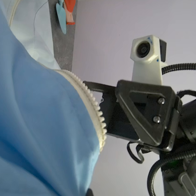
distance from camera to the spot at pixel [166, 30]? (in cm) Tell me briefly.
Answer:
In this image, the depth of the spot at pixel [166, 30] is roughly 69.4 centimeters.
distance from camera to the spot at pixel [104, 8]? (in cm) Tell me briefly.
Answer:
In this image, the depth of the spot at pixel [104, 8] is roughly 74.7 centimeters.
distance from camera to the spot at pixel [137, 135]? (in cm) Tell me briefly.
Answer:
In this image, the depth of the spot at pixel [137, 135] is roughly 17.1 centimeters.
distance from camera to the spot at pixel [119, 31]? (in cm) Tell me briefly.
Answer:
In this image, the depth of the spot at pixel [119, 31] is roughly 73.5 centimeters.
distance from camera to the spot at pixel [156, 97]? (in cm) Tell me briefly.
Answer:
In this image, the depth of the spot at pixel [156, 97] is roughly 17.6 centimeters.
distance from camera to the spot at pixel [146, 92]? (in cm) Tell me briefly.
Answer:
In this image, the depth of the spot at pixel [146, 92] is roughly 17.4 centimeters.
